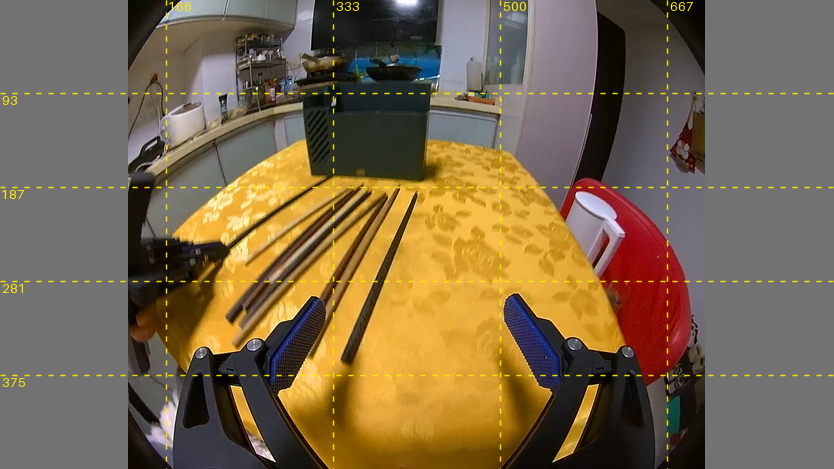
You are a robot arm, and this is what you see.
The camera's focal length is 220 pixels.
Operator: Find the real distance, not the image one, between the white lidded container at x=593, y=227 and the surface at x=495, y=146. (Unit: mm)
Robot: About 694 millimetres.
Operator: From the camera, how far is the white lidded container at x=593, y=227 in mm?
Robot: About 401 millimetres.
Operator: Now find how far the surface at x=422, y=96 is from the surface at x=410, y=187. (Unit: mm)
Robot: About 152 millimetres.
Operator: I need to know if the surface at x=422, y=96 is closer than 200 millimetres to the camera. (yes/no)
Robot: No.
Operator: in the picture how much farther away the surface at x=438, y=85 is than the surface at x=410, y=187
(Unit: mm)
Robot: About 922 millimetres.
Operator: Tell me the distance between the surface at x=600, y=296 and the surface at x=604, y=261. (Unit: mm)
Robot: About 306 millimetres.
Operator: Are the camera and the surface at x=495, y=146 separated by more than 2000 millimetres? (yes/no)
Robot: No.
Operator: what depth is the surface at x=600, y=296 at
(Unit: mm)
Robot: About 180 millimetres.
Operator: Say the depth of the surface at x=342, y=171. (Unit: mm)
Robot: About 361 millimetres.
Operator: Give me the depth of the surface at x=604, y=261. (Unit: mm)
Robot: About 376 millimetres.
